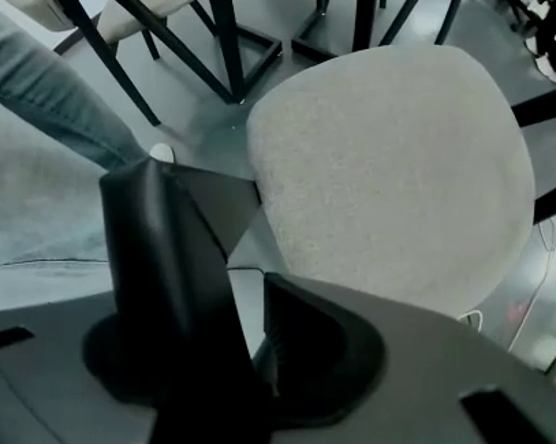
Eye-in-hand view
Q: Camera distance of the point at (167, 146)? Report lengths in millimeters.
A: Close to 664 mm.
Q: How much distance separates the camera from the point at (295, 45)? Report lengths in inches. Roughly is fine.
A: Approximately 25 in.
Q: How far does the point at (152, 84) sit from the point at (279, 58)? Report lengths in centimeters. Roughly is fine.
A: ~60 cm
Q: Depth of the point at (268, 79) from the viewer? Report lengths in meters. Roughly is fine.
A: 0.67 m, roughly.
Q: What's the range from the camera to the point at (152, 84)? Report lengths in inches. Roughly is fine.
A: I'd say 27 in.
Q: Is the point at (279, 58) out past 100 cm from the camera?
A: No.
